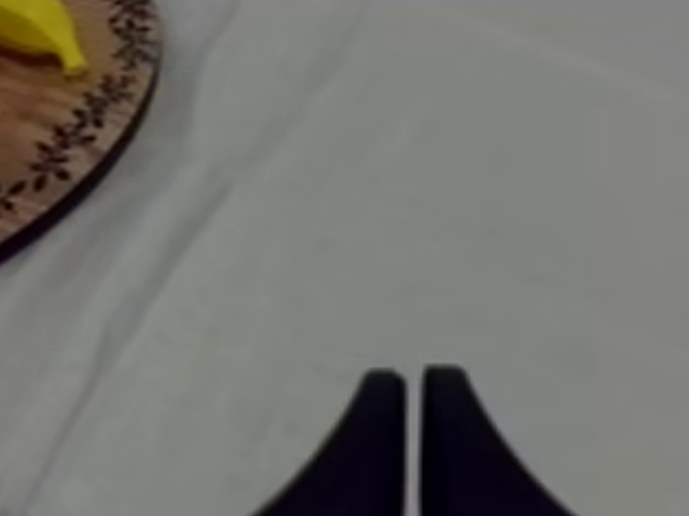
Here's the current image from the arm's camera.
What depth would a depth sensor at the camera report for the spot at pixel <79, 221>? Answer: Around 13.4 inches.
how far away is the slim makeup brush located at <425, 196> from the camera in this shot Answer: Not found.
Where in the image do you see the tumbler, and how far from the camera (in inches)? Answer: No tumbler in view.
